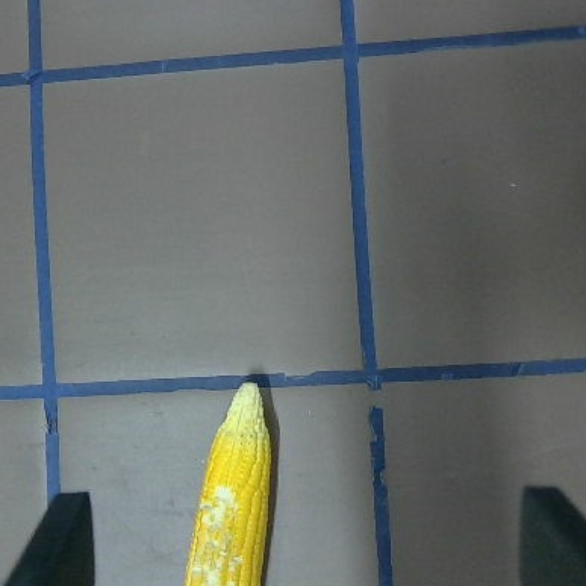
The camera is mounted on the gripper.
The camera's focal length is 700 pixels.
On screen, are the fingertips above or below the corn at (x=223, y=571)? above
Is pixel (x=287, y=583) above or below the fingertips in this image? below
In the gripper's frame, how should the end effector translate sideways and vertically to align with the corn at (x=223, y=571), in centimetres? 2.8cm left, 18.5cm down
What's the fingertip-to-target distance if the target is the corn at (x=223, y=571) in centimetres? roughly 34.4cm
